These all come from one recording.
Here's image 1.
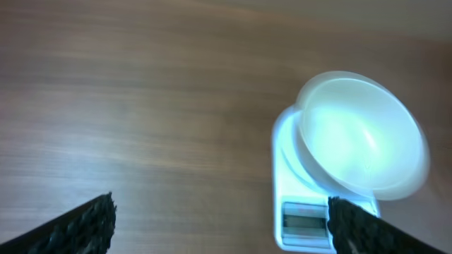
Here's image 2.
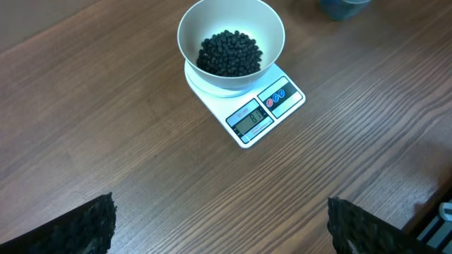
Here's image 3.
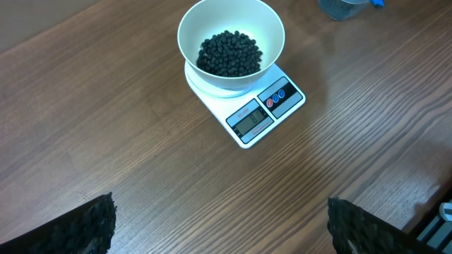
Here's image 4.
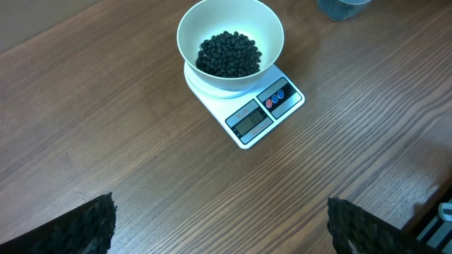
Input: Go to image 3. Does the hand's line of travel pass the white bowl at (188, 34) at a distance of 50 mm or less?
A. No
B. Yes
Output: A
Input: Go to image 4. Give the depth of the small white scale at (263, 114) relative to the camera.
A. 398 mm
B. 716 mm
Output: A
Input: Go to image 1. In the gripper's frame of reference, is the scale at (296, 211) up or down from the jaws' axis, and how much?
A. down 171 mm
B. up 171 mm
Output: A
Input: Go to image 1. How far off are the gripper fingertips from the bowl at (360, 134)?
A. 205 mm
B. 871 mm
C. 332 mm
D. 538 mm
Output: C
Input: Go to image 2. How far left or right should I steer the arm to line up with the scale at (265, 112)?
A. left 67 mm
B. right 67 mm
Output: B
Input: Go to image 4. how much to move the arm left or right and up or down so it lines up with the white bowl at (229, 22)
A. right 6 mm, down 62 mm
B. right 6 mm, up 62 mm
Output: B
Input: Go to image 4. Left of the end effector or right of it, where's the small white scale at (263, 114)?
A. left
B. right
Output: B
